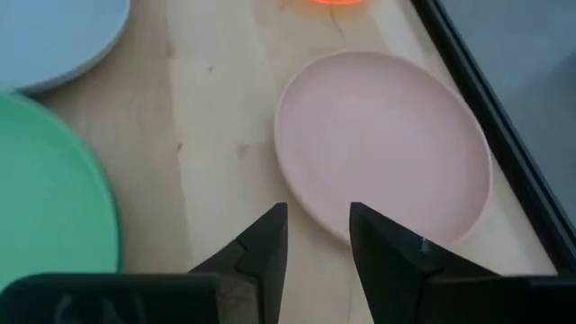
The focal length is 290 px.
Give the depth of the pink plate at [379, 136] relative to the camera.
approx. 27.2 cm
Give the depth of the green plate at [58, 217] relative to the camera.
approx. 17.0 cm
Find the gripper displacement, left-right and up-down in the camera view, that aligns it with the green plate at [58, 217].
left 14.6 cm, down 3.3 cm
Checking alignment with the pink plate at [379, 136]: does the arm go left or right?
right
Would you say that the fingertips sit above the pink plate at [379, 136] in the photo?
no
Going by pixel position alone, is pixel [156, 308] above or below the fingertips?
below
